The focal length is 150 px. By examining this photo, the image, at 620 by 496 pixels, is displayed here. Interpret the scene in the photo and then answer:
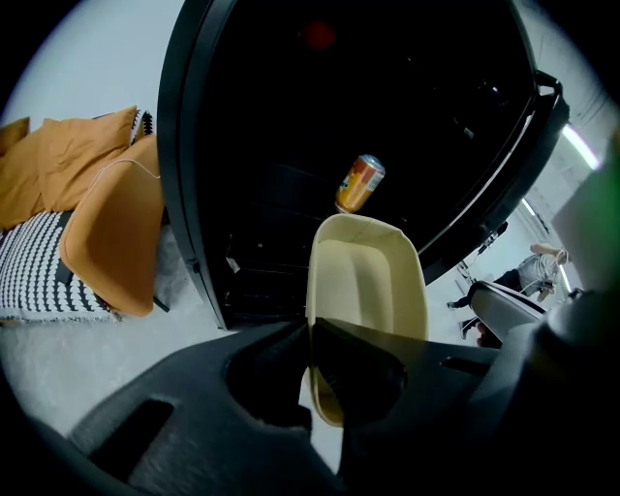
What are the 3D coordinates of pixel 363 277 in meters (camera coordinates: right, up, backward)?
(0.058, -0.033, -0.151)

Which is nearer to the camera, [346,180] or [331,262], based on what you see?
[331,262]

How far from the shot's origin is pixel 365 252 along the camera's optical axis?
0.159 m

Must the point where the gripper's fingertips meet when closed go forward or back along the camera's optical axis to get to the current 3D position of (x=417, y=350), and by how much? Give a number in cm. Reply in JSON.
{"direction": "back", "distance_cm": 6.5}

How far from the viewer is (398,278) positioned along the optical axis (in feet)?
0.490

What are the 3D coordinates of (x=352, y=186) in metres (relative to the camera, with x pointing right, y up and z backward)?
(0.082, 0.120, -0.268)

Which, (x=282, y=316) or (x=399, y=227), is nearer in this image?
(x=399, y=227)

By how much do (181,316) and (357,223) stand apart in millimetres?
778

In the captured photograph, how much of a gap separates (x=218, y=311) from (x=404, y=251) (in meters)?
0.419

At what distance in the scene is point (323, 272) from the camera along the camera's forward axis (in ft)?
0.475

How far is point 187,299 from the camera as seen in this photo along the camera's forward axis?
53.6cm

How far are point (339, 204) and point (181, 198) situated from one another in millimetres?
274

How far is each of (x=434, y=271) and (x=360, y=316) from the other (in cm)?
18.2

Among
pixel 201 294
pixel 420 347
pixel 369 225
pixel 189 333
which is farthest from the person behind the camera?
pixel 189 333

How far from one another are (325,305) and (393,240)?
10.2 cm

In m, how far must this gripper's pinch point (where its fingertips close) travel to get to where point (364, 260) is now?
0.081

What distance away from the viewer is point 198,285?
0.703ft

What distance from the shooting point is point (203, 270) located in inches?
7.27

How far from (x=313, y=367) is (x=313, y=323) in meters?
0.034

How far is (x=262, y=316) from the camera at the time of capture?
570 millimetres

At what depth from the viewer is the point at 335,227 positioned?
142mm

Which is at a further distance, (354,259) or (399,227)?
(399,227)

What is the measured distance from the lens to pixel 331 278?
5.71 inches

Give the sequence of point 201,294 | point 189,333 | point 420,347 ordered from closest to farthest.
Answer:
point 420,347
point 201,294
point 189,333

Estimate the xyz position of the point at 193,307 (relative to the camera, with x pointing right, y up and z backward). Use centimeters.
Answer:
(-52.6, -27.2, -52.7)

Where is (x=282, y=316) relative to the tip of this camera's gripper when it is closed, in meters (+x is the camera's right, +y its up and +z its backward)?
(-0.131, -0.253, -0.497)

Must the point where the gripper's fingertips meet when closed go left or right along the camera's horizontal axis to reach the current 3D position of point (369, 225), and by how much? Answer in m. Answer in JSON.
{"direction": "right", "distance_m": 0.053}
